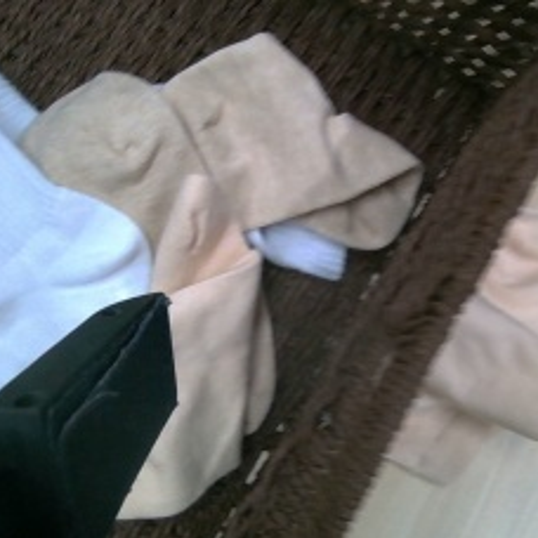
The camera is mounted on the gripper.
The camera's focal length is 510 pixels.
Input: To decrease the gap between the beige sock located at 496,376 and the white sock located at 289,244 by moving only the beige sock located at 496,376, do I sweep it right or left in the image?
Output: left
Input: If someone looks at this photo as it is, which side, left or right, should they search for the beige sock located at 496,376?
Output: right
